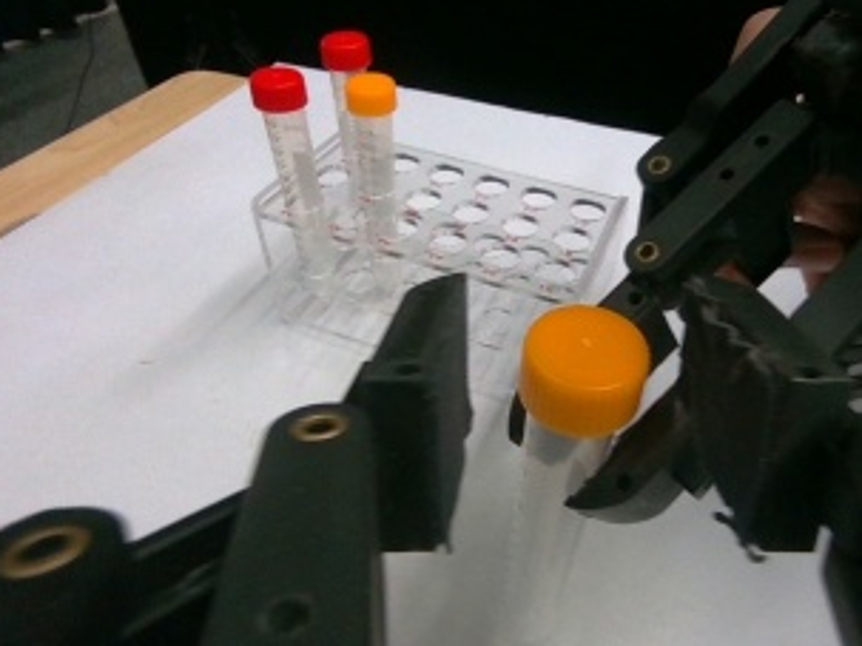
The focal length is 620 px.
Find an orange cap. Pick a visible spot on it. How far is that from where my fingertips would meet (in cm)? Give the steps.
Where the fingertips would meet: pixel (577, 340), depth ≈ 11.2 cm
Orange cap: pixel (584, 357), depth ≈ 9.7 cm
Forward = object depth - fingertip depth = 9.7 - 11.2 = -1.5 cm
Right of the fingertips ≈ 0.0 cm
Down from the fingertips ≈ 0.2 cm
Distance = √(forward² + right² + down²) = √((-1.5)² + 0.0² + 0.2²) = 1.5 cm
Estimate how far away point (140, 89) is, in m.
1.763
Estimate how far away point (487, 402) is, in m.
0.288
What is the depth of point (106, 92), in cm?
175.0
